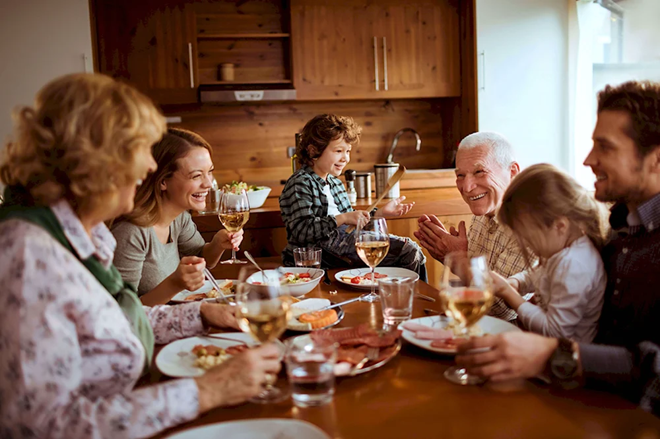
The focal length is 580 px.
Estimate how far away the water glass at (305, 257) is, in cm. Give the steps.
Edge pixels: (293, 257), (321, 257)
Actual size ≈ 9.3 cm
Apparent size = 321 − 293 = 28 px
Depth = focal length × actual size / apparent size = 580 × 9.3 / 28 = 192.6 cm
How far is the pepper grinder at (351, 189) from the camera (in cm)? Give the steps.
Edge pixels: (350, 169), (351, 205)
Actual size ≈ 25.1 cm
Apparent size = √((351 − 350)² + (205 − 169)²) = 36 px
Depth = focal length × actual size / apparent size = 580 × 25.1 / 36 = 404.4 cm
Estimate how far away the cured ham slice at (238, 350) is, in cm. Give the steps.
Edge pixels: (225, 352), (248, 347)
Actual size ≈ 4.9 cm
Apparent size = √((248 − 225)² + (352 − 347)²) = 24 px
Depth = focal length × actual size / apparent size = 580 × 4.9 / 24 = 118.4 cm
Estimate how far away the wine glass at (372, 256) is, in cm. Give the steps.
Edge pixels: (372, 218), (372, 302)
Actual size ≈ 23.9 cm
Apparent size = 302 − 218 = 84 px
Depth = focal length × actual size / apparent size = 580 × 23.9 / 84 = 165.0 cm
